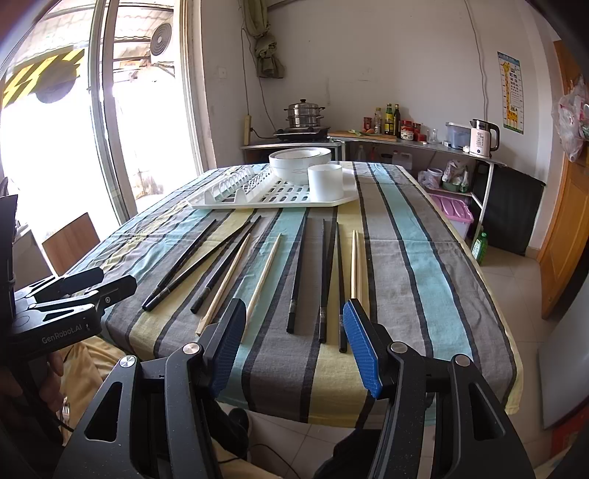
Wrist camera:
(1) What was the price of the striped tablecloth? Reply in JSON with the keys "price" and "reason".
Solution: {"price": null, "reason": "The photo can't show what the tablecloth cost."}
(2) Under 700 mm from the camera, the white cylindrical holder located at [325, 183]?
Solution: yes
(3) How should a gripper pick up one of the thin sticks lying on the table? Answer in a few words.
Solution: Gently pinch it across its middle.
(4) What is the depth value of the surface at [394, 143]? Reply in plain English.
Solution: The camera is 1139 mm from the surface at [394, 143].
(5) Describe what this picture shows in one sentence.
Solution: Black and blue robot grippers face a table with a striped cloth, on which dark and light chopstick-like sticks lie in front of a white rack with white containers, in a kitchen-like room.
